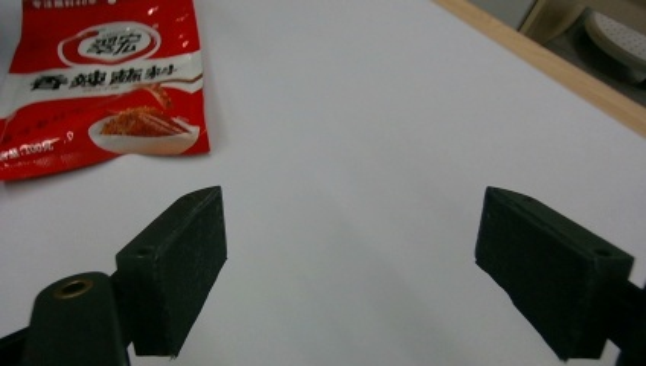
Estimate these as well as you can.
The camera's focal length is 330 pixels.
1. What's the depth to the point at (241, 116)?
Around 27.6 cm
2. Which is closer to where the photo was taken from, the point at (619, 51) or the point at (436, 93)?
The point at (436, 93)
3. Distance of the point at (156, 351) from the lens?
Around 6.8 cm
